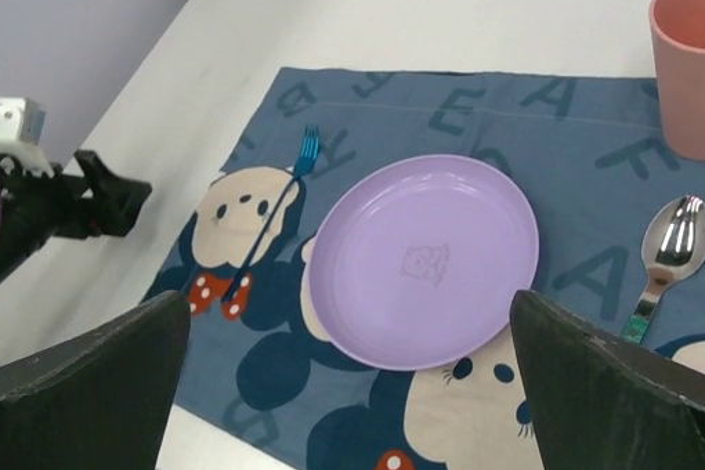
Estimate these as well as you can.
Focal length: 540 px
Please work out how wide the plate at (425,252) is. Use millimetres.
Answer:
about 194 mm
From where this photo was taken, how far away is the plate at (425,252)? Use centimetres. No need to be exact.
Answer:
about 47 cm
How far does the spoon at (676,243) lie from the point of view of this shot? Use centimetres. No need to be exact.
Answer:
about 37 cm
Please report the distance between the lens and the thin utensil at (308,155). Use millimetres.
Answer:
about 593 mm
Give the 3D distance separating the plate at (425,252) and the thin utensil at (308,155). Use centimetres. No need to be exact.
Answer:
about 19 cm
